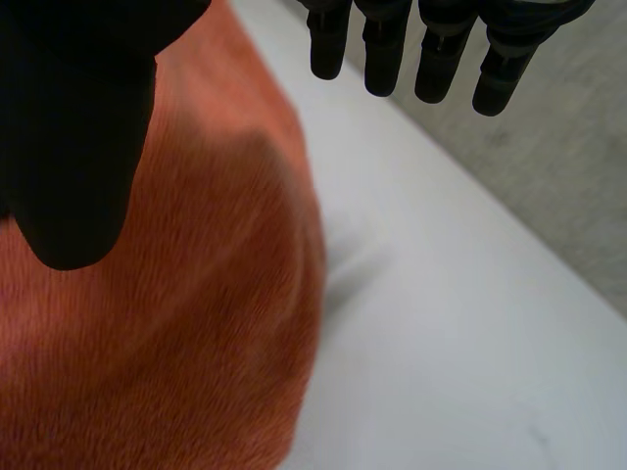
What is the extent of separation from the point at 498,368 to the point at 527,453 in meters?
0.065

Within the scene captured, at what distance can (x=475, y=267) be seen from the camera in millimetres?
424

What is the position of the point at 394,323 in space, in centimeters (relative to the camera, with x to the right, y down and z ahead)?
(6.3, 6.9, 29.1)

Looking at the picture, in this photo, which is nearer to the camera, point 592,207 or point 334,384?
point 334,384

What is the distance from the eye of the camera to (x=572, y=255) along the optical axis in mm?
582

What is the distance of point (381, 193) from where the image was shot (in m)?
0.421

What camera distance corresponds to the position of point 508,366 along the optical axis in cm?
33.1

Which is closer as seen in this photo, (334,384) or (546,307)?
(334,384)

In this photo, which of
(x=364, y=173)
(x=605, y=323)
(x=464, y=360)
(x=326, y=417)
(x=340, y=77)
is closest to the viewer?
(x=326, y=417)

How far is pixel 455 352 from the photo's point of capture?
30.6 centimetres

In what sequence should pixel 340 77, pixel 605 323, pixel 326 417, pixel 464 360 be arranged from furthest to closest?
pixel 340 77 → pixel 605 323 → pixel 464 360 → pixel 326 417

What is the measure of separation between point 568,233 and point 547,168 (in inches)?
4.08

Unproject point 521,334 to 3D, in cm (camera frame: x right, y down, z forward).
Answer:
(21.0, 10.2, 38.0)

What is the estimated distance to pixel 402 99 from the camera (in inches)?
25.93

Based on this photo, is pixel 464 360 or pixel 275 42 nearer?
pixel 464 360

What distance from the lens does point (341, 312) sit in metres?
0.270

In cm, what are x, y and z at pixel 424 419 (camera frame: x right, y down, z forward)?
(7.3, 12.0, 24.6)

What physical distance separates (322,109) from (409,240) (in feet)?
0.706

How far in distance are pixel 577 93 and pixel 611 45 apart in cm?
6.2

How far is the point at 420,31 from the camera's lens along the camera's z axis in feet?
2.001

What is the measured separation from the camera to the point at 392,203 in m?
0.420

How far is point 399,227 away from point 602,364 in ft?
0.951

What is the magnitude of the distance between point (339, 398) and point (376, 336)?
2.42 inches
